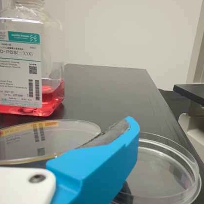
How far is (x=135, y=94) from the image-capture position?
0.407 metres

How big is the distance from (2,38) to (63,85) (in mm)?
106

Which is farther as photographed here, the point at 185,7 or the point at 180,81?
the point at 180,81

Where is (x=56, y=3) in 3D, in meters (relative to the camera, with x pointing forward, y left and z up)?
(1.040, 0.216, 0.466)

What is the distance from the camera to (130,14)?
1.027m

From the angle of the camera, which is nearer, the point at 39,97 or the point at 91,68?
the point at 39,97

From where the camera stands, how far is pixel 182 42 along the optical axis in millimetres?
1050

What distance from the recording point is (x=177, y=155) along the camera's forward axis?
7.71 inches

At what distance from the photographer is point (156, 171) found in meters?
0.184

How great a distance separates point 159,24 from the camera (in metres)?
1.031

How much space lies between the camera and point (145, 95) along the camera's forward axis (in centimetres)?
40.3

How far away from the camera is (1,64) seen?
0.866 feet

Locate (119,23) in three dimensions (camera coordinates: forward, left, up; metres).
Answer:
(1.042, -0.087, 0.385)

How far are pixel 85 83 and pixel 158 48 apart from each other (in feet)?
2.375

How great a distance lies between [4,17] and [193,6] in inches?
38.99

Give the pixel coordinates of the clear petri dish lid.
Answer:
(33, 140)

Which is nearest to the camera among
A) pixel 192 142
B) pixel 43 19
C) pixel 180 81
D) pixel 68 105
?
pixel 43 19

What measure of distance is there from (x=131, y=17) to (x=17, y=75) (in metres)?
0.886
